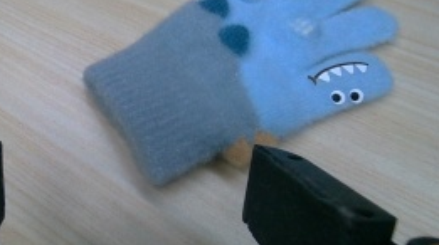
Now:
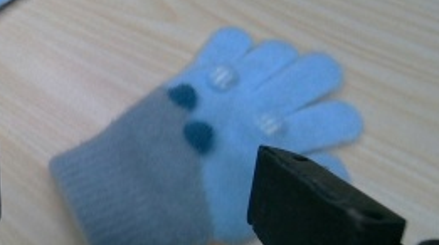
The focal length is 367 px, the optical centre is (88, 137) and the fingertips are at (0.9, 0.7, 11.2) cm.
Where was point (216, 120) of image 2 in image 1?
[250, 24]
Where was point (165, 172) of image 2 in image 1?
[204, 71]
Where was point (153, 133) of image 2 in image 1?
[188, 39]
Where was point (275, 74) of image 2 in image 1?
out of view
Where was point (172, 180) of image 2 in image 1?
[212, 78]
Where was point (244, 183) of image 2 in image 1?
[285, 79]
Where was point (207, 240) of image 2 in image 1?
[254, 129]
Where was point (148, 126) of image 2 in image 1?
[182, 34]
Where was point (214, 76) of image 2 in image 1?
out of view
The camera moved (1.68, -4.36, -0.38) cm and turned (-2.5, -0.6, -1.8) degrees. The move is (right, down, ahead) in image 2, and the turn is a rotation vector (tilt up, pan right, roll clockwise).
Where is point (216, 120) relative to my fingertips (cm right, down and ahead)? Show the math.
In image 1: (250, 24)
Lens distortion: small
Without the rotation = (250, 24) rotated by (2.5, 0.6, 1.8) degrees = (261, 11)
Parallax in y = 11 - 120 = -109 px
Pixels from centre = 11 - 137 = -126 px
Depth = (focal length * move down - pixels from centre * move ahead) / parallax = (367 * (-4.36) - (-126) * (-0.38)) / (-109) = (-1600.12 - 47.88) / (-109) = -1648 / (-109) = 15.1 cm
Right of the camera = (x - centre x) * depth / focal length = (216 - 88) * 15.1 / 367 = 5.3 cm
Down from the camera = (y - centre y) * depth / focal length = (120 - 137) * 15.1 / 367 = -0.7 cm
From the fingertips = (right, down, depth) - fingertips = (5.3, -0.7, 15.1) - (0.9, 0.7, 11.2) = (4.4, -1.4, 3.9) cm
Is that point where the fingertips would close? no
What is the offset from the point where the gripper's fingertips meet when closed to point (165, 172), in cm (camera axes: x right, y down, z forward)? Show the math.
In image 1: (204, 71)
Lens distortion: small
Without the rotation = (204, 71) rotated by (2.5, 0.6, 1.8) degrees = (212, 58)
Parallax in y = 58 - 172 = -114 px
Pixels from centre = 58 - 137 = -79 px
Depth = (focal length * move down - pixels from centre * move ahead) / parallax = (367 * (-4.36) - (-79) * (-0.38)) / (-114) = (-1600.12 - 30.02) / (-114) = -1630.14 / (-114) = 14.3 cm
Right of the camera = (x - centre x) * depth / focal length = (165 - 88) * 14.3 / 367 = 3.0 cm
Down from the camera = (y - centre y) * depth / focal length = (172 - 137) * 14.3 / 367 = 1.4 cm
From the fingertips = (right, down, depth) - fingertips = (3.0, 1.4, 14.3) - (0.9, 0.7, 11.2) = (2.1, 0.7, 3.1) cm
Is that point where the fingertips would close? no
